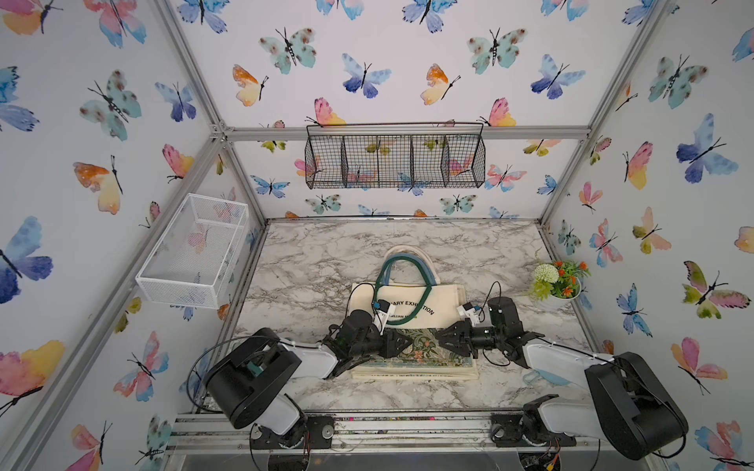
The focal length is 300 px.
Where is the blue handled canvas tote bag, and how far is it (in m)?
(388, 271), 1.036 m
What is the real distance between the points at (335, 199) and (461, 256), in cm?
55.3
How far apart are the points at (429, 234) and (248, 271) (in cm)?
72.2
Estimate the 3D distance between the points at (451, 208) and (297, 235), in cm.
64.6
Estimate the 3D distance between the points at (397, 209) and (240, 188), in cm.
60.8
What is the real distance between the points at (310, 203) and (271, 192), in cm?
15.3
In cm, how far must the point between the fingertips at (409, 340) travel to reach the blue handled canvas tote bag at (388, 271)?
27.0
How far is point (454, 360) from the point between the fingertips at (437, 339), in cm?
7.2
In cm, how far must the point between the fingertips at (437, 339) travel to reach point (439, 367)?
8.8
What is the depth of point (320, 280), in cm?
104.9
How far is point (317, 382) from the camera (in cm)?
83.8
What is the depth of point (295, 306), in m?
0.993
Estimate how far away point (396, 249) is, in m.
1.126
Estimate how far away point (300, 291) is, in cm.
102.4
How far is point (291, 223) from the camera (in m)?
1.243
